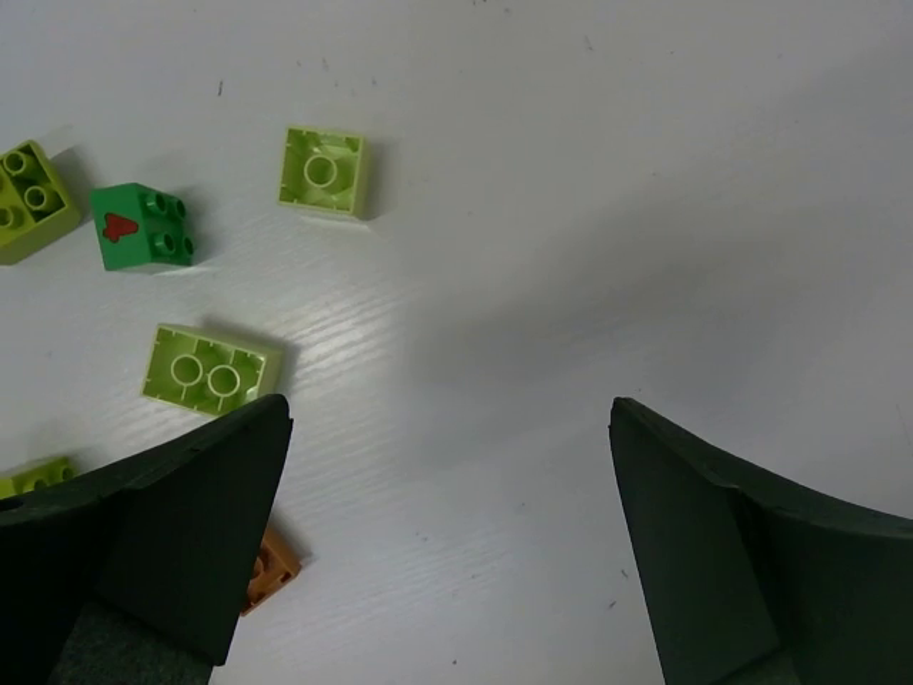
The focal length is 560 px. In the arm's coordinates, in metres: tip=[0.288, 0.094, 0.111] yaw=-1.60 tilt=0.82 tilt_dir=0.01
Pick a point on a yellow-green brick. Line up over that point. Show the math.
Yellow-green brick: at (39, 213)
Spot straight below the gripper: (467, 369)
Offset right in the image ~ -0.177 m
Offset up in the image ~ 0.066 m
Image right, in the arm's axes = (cos(yaw), sin(yaw)) = (cos(-1.60), sin(-1.60)) = (-0.029, -1.000)
Image up, in the arm's axes = (-sin(yaw), cos(yaw)) = (1.000, -0.029)
Move = offset right * image right + offset up * image up = -0.177 * (-0.029, -1.000) + 0.066 * (1.000, -0.029) = (0.071, 0.175) m
Target = tip + move = (0.288, 0.094) + (0.071, 0.175) = (0.359, 0.269) m
Length of the move = sqrt(0.071**2 + 0.175**2) = 0.189 m
Lined up already (within 0.02 m)? 0.189 >= 0.02, so no
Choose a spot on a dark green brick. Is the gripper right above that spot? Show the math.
Dark green brick: at (140, 221)
Spot straight below the gripper: (467, 369)
Offset right in the image ~ -0.125 m
Offset up in the image ~ 0.059 m
Image right, in the arm's axes = (cos(yaw), sin(yaw)) = (cos(-1.60), sin(-1.60)) = (-0.029, -1.000)
Image up, in the arm's axes = (-sin(yaw), cos(yaw)) = (1.000, -0.029)
Move = offset right * image right + offset up * image up = -0.125 * (-0.029, -1.000) + 0.059 * (1.000, -0.029) = (0.063, 0.123) m
Target = tip + move = (0.288, 0.094) + (0.063, 0.123) = (0.351, 0.217) m
Length of the move = sqrt(0.063**2 + 0.123**2) = 0.138 m
Lined up (within 0.02 m)? 0.138 >= 0.02, so no
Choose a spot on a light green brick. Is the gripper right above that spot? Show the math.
Light green brick: at (204, 371)
Spot straight below the gripper: (467, 369)
Offset right in the image ~ -0.106 m
Offset up in the image ~ 0.000 m
Image right, in the arm's axes = (cos(yaw), sin(yaw)) = (cos(-1.60), sin(-1.60)) = (-0.029, -1.000)
Image up, in the arm's axes = (-sin(yaw), cos(yaw)) = (1.000, -0.029)
Move = offset right * image right + offset up * image up = -0.106 * (-0.029, -1.000) + 0.000 * (1.000, -0.029) = (0.003, 0.106) m
Target = tip + move = (0.288, 0.094) + (0.003, 0.106) = (0.291, 0.200) m
Length of the move = sqrt(0.003**2 + 0.106**2) = 0.106 m
Lined up (within 0.02 m)? 0.106 >= 0.02, so no
